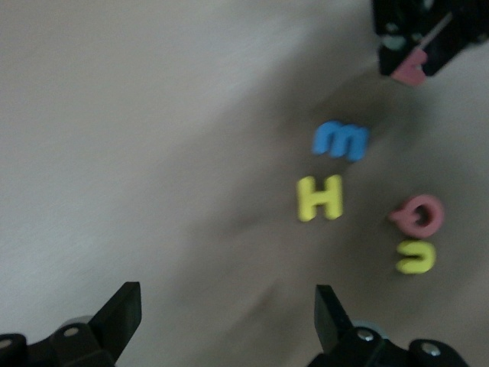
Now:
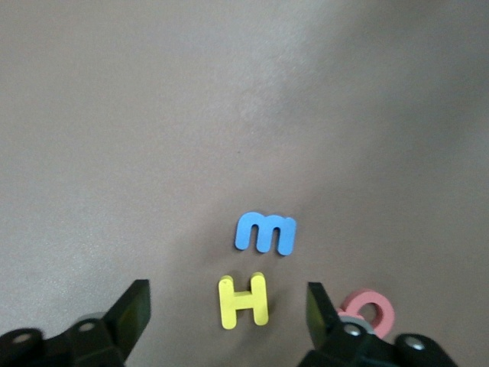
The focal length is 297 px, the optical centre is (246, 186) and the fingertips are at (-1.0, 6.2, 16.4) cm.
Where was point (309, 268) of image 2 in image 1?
[374, 172]
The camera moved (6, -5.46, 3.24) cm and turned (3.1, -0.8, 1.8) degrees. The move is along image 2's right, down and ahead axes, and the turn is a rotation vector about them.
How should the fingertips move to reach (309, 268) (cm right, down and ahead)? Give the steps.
Same point in image 1: (374, 172)
Lens distortion: small
Corrected for the turn = (374, 172) rotated by (-3.1, 0.8, -1.8) degrees = (379, 184)
Shift in y = 184 − 268 = -84 px
Pixels from centre = 184 − 186 = -2 px
Depth = (focal length × move down − pixels from centre × move ahead) / shift = (297 × (-5.46) − (-2) × 3.24) / (-84) = (-1621.62 − (-6.48)) / (-84) = -1615.14 / (-84) = 19.2 cm
Right of the camera = (x − centre x) × depth / focal length = (309 − 246) × 19.2 / 297 = 4.1 cm
Down from the camera = (y − centre y) × depth / focal length = (268 − 186) × 19.2 / 297 = 5.3 cm
Offset = (right, down, depth) − fingertips = (4.1, 5.3, 19.2) − (-1.0, 6.2, 16.4) = (5.1, -0.9, 2.8) cm
Between the fingers? no
